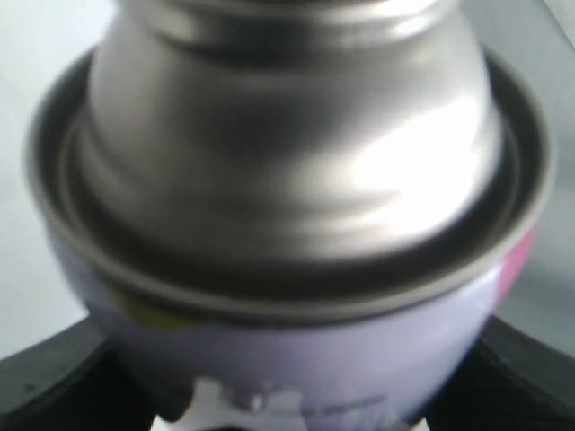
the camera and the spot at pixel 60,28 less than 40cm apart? yes
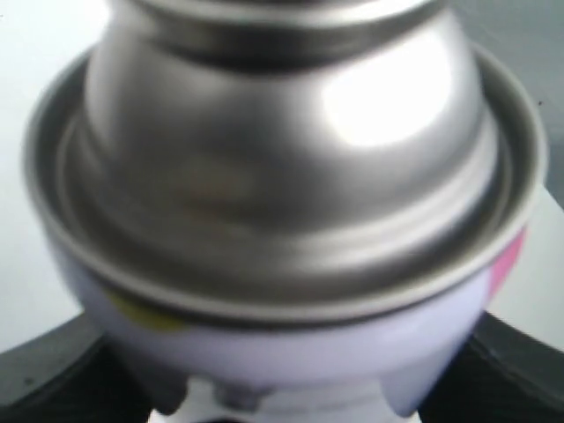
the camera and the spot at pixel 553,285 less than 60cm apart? yes
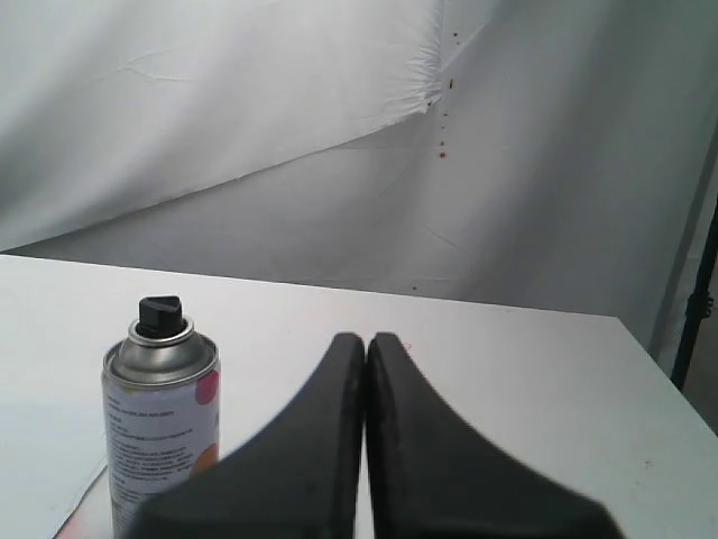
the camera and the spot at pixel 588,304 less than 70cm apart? no
